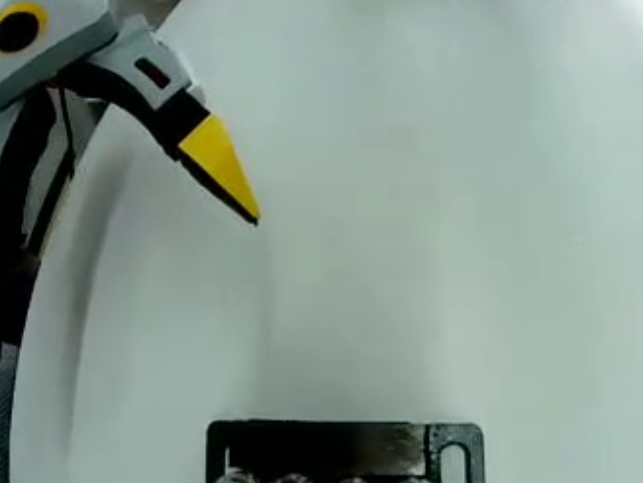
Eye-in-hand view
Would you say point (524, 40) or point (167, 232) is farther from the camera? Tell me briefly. That would be point (524, 40).
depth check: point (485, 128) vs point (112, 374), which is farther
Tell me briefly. point (485, 128)
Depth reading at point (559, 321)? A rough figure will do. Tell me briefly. Somewhere near 0.19 metres.
